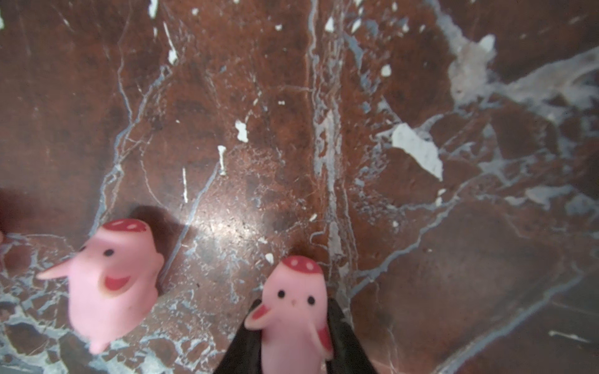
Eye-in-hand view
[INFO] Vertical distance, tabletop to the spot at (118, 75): 0.0cm
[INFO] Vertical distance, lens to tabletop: 9.2cm
